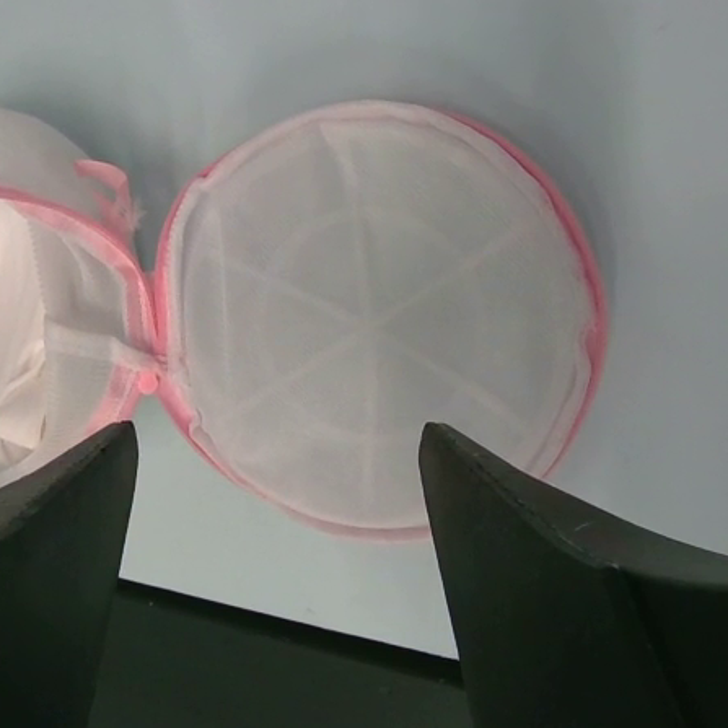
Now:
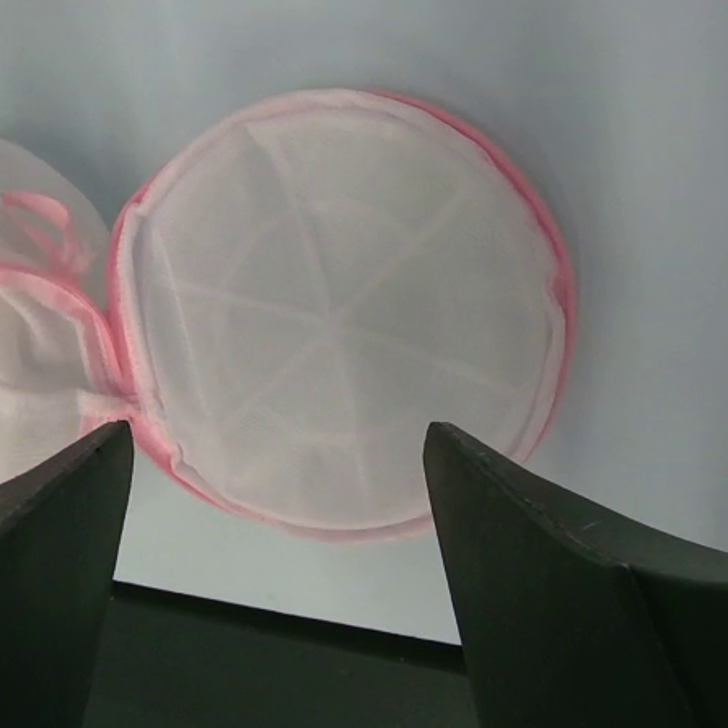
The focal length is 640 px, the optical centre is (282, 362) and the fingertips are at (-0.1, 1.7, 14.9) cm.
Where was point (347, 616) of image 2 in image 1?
[388, 634]
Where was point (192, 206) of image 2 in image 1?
[253, 191]
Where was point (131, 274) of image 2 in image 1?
[180, 243]
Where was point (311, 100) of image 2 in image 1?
[387, 111]
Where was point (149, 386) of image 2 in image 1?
[178, 351]
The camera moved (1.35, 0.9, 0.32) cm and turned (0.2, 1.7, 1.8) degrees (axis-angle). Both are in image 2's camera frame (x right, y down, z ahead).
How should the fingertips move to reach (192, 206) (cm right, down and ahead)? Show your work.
Match in image 1: (253, 191)
Lens distortion: small
Without the rotation = (253, 191) rotated by (-0.2, -1.7, -1.8) degrees = (229, 194)
Shift in x = 229 - 192 = 37 px
Pixels from centre = 229 - 282 = -53 px
Depth = (focal length * move right - pixels from centre * move ahead) / shift = (640 * 1.35 - (-53) * 0.32) / 37 = (864 - (-16.96)) / 37 = 880.96 / 37 = 23.8 cm
Right of the camera = (x - centre x) * depth / focal length = (192 - 282) * 23.8 / 640 = -3.3 cm
Down from the camera = (y - centre y) * depth / focal length = (206 - 362) * 23.8 / 640 = -5.8 cm
From the fingertips = (right, down, depth) - fingertips = (-3.3, -5.8, 23.8) - (-0.1, 1.7, 14.9) = (-3.2, -7.5, 8.9) cm
Is that point where the fingertips would close? no
